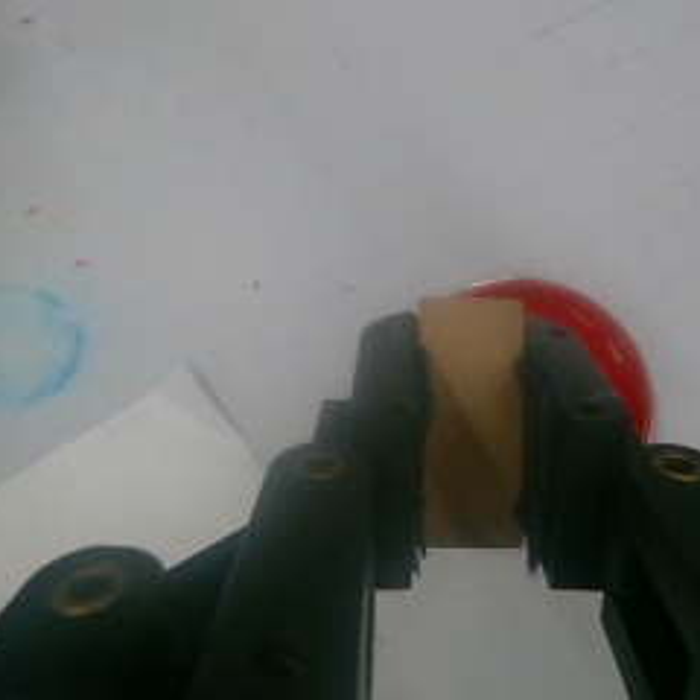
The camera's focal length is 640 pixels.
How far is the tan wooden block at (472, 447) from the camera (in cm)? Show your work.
Physical size ≈ 3.7 cm
Endpoints: (472, 298), (472, 546)
Size in the image = 546 - 298 = 248 px
Depth = focal length × physical size / size in the image = 640 × 3.7 / 248 = 9.5 cm
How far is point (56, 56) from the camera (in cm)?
25.0
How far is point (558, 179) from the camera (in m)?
0.240
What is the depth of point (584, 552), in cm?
7.9
